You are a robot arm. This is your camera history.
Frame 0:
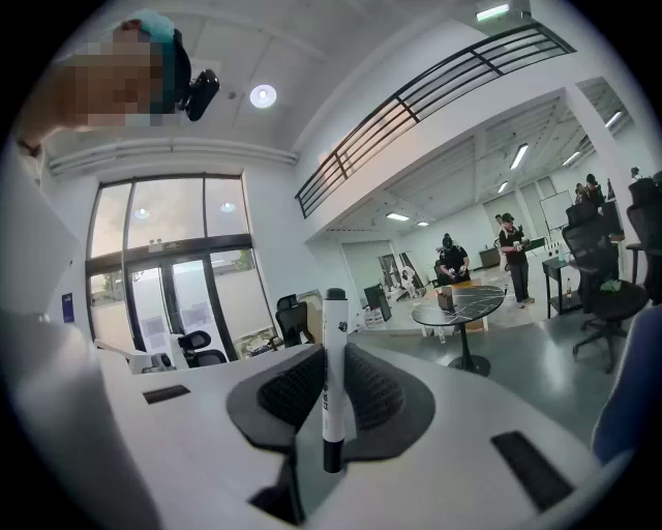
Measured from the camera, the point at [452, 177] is 2.98 m away.
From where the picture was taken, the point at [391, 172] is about 2.10 m away.
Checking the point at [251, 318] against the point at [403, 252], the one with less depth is the point at [251, 318].
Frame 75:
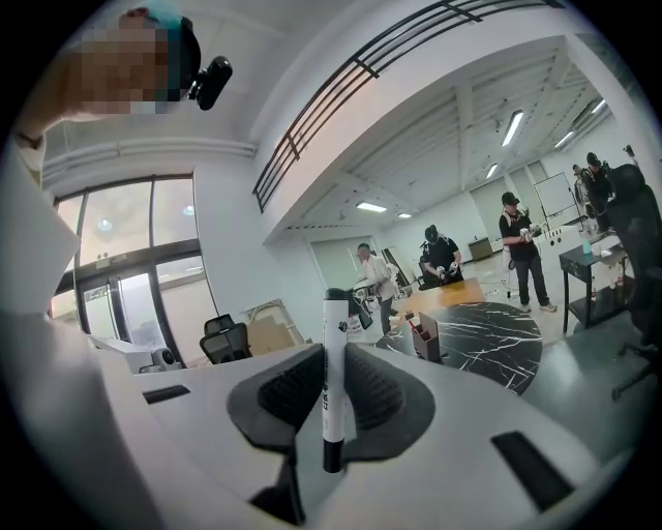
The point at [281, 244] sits 3.61 m from the camera.
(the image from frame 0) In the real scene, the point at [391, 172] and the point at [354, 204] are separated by 0.87 m, point to point.
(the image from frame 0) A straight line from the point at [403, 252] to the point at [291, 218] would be 5.80 m long.
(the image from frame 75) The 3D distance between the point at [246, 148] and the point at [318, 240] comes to 3.27 m.
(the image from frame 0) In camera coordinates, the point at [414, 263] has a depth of 7.25 m.
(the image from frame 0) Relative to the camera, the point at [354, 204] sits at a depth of 2.73 m.
